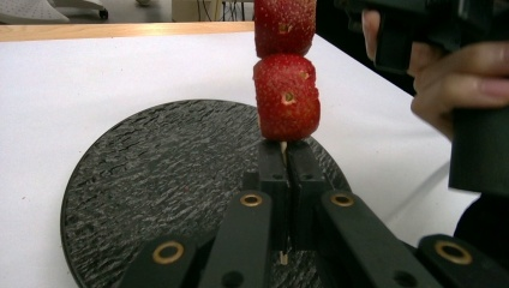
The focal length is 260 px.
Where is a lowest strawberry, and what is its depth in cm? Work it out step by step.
Pixel: (283, 71)
Edges: (282, 54), (292, 140)
Span in the image = √((292 - 282)² + (140 - 54)²) = 87 px
Real span ≈ 3.0 cm
Distance from the camera = focal length · real span / span in the image = 260 · 3.0 / 87 = 9.0 cm
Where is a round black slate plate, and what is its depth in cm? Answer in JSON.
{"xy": [154, 184], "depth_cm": 19.4}
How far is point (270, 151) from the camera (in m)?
0.09
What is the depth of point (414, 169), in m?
0.30
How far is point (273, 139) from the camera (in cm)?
9.6
